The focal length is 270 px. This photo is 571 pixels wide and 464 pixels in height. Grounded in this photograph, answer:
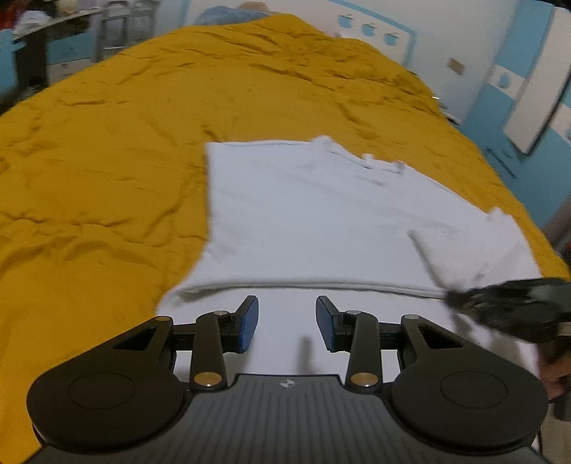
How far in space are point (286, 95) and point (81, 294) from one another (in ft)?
2.067

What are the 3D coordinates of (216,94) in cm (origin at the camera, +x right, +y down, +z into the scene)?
(-15.7, -32.0, 50.9)

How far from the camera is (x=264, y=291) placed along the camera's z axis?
0.720ft

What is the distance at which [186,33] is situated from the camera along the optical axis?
30.40 inches

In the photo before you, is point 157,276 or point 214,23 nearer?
point 157,276

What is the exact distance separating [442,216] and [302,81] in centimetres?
65.1

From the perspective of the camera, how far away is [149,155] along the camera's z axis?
11.98 inches

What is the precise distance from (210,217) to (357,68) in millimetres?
1190

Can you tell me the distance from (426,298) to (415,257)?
0.205 ft

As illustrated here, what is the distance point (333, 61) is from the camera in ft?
3.470

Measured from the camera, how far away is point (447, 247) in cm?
33.4

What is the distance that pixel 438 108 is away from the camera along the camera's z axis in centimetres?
122.8

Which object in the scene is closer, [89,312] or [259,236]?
[89,312]

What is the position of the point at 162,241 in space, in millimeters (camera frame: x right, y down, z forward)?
(-116, 1, 227)

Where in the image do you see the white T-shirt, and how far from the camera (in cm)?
(321, 214), 31.4 cm

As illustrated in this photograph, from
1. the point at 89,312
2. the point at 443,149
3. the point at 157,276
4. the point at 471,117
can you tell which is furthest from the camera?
the point at 471,117

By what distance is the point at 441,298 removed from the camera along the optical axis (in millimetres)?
269

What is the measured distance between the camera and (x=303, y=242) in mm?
274

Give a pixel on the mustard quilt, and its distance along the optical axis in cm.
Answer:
(107, 160), 27.4 cm
